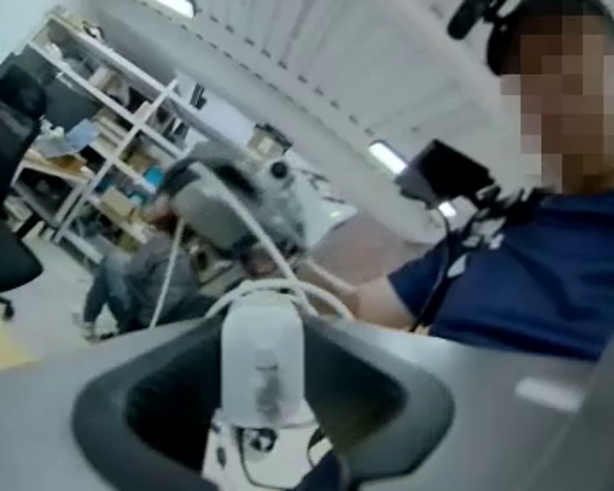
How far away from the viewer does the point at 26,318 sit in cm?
99.6

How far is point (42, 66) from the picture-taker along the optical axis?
1.458 metres

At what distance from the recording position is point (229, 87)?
2.578 metres

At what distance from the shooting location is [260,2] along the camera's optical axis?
1.670 metres

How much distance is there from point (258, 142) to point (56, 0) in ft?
9.500

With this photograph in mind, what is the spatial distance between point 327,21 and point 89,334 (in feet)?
9.625

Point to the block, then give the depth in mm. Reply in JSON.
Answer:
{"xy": [260, 358], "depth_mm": 97}

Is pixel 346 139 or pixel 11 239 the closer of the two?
pixel 11 239

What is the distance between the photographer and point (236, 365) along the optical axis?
3.75 inches

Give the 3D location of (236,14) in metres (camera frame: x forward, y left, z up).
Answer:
(1.906, 0.623, 2.303)

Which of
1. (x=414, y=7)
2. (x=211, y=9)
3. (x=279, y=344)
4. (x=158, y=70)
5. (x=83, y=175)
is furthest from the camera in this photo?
(x=158, y=70)

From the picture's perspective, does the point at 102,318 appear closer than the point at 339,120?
Yes

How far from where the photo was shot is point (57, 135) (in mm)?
1313

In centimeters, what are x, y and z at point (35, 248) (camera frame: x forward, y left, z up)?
(146.6, 218.7, -14.6)

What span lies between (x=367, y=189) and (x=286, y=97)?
5.045 ft

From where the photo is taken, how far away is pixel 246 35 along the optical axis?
85.14 inches

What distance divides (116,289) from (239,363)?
151.7cm

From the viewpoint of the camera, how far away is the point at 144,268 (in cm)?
114.9
